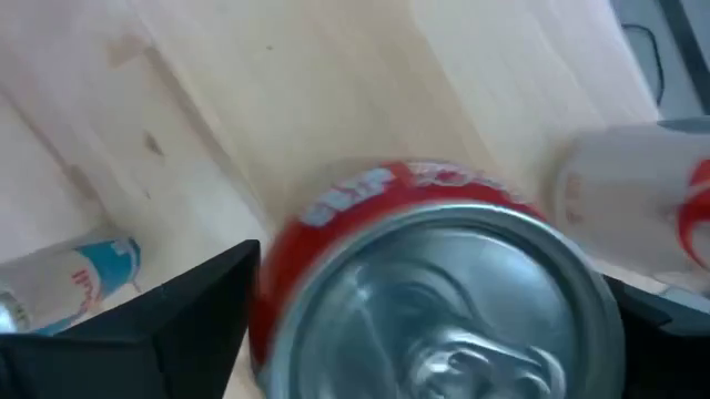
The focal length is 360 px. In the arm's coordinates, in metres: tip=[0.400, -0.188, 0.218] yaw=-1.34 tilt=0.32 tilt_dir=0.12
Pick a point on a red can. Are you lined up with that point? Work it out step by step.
Red can: pixel (427, 289)
Going straight down, the gripper lands at: (387, 259)
Offset right in the image ≈ 0.002 m
Offset up in the image ≈ 0.001 m
Image right, in the arm's axes = (cos(yaw), sin(yaw)) = (cos(-1.34), sin(-1.34)) = (0.229, -0.973)
Image up, in the arm's axes = (-sin(yaw), cos(yaw)) = (0.973, 0.229)
Move = offset right · image right + offset up · image up = 0.002 · (0.229, -0.973) + 0.001 · (0.973, 0.229) = (0.001, -0.002) m
Goal = tip + move = (0.400, -0.188) + (0.001, -0.002) = (0.401, -0.190) m
Distance to move = √(0.001² + (-0.002)²) = 0.002 m
Lined up (within 0.02 m)? 0.002 < 0.02, so yes
